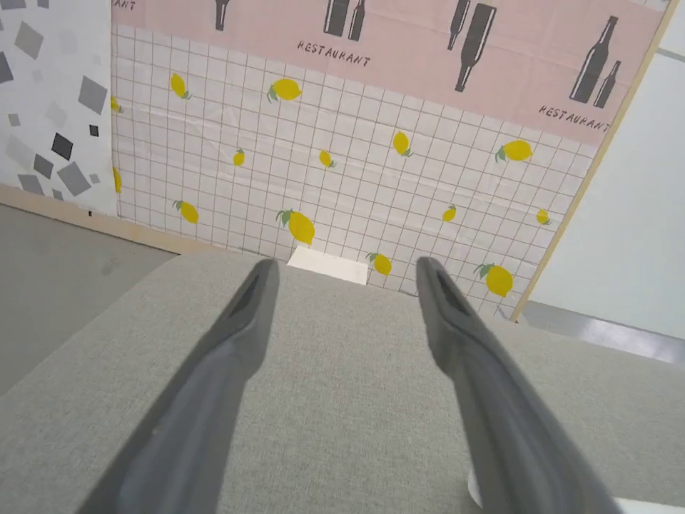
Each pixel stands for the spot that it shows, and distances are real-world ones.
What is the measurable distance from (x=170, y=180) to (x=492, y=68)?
86.3 cm

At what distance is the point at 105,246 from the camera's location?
102.5 cm

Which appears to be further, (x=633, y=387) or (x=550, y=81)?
(x=550, y=81)

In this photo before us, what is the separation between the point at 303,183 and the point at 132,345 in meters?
0.68

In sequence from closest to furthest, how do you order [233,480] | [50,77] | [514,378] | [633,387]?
[514,378]
[233,480]
[633,387]
[50,77]

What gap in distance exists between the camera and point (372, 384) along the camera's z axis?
0.34 m

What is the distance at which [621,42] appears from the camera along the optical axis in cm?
72.2

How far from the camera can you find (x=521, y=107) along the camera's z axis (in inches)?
31.42

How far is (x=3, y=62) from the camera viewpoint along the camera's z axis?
0.85 m

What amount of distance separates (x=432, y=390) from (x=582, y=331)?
1.06 m

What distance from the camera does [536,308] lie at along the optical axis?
1190 mm

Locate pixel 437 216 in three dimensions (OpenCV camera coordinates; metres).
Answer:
(0.246, -0.108, 0.931)

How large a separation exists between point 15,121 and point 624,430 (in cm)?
145.0

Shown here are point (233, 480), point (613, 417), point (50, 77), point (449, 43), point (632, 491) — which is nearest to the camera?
point (233, 480)

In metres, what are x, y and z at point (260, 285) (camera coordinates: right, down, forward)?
(-0.023, 0.008, 0.099)

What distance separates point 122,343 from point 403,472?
0.882 feet

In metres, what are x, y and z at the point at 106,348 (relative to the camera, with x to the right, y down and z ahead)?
(-0.216, 0.084, 0.314)

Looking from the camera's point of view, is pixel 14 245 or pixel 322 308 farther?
pixel 14 245

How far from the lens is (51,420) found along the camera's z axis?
0.806 ft

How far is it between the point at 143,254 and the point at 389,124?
80.3 cm

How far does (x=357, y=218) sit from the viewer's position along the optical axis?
957 mm

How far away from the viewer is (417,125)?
0.84 m
